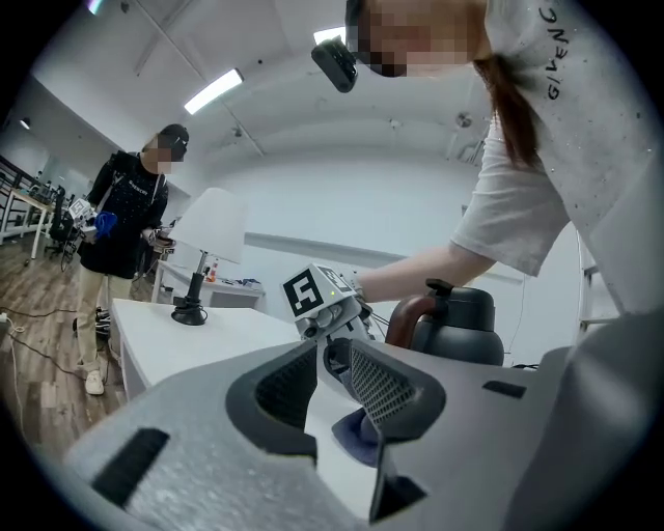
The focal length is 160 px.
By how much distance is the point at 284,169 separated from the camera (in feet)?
7.438

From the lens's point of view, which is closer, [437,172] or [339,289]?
[339,289]

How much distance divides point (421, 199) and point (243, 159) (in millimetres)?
3432

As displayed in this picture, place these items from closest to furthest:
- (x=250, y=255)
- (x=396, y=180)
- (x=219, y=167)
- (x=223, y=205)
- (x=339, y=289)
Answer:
(x=339, y=289) → (x=223, y=205) → (x=396, y=180) → (x=250, y=255) → (x=219, y=167)

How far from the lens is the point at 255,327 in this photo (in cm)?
49.6

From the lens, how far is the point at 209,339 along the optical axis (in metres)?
0.287

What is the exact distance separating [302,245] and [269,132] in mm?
2013

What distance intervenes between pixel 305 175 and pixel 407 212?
1.519 m

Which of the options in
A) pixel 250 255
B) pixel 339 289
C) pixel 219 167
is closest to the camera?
pixel 339 289

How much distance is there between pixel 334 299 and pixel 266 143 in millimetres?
3256

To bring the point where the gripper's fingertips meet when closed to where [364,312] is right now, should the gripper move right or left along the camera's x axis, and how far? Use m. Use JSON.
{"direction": "right", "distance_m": 0.041}

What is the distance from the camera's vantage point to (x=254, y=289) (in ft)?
5.922

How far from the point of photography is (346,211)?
183.0 cm

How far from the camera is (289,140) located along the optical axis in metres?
2.166

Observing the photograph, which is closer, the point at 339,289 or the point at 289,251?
the point at 339,289

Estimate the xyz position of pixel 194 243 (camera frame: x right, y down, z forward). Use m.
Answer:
(-0.307, -0.048, 0.283)

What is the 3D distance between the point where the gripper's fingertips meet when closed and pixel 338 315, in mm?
95

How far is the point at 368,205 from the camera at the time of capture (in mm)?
1776

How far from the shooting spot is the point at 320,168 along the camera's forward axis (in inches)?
82.48

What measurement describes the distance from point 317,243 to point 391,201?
1012mm

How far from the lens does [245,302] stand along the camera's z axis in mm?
1953

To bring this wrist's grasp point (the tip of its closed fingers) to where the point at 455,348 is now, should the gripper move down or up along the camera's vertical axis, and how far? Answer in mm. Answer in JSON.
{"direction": "down", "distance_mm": 36}

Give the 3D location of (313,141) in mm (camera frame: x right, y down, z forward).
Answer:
(-290, -1988, 2136)

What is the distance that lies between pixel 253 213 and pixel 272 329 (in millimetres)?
2188

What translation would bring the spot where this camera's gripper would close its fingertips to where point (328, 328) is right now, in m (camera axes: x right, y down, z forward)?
(-0.013, 0.034, 0.095)

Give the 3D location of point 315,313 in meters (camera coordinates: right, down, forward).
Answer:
(-0.021, 0.065, 0.200)

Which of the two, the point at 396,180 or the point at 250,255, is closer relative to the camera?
the point at 396,180
